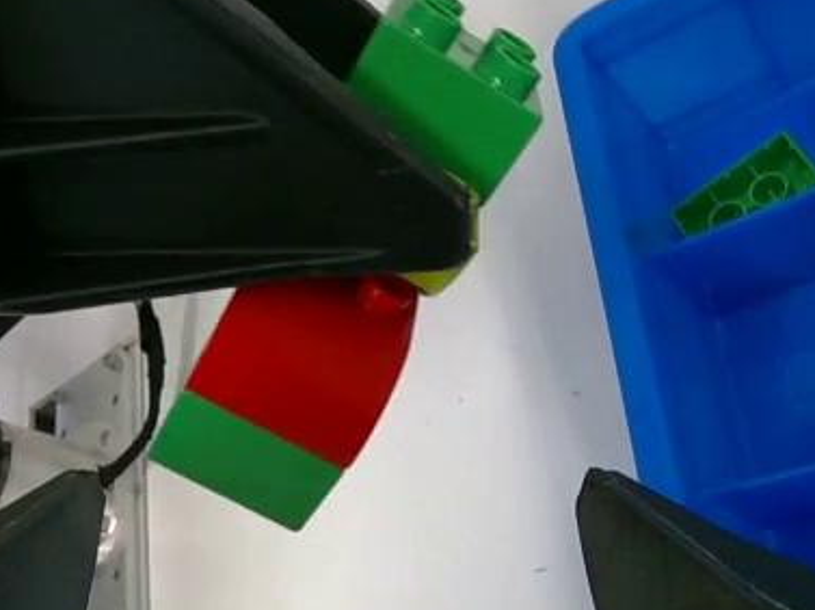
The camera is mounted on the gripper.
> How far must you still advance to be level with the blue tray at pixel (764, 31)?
204mm
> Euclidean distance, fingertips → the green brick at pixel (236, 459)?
19mm
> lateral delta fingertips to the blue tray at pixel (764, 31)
Right 150mm
